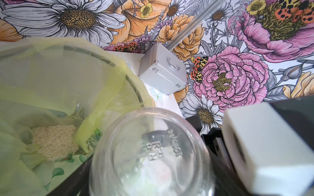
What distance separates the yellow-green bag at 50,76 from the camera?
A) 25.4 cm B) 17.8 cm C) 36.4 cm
B) 17.8 cm

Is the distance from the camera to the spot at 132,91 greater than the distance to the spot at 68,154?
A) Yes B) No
B) No

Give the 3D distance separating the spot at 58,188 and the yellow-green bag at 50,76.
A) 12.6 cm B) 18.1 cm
B) 18.1 cm

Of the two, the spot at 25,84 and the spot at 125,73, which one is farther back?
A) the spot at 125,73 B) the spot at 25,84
A) the spot at 125,73

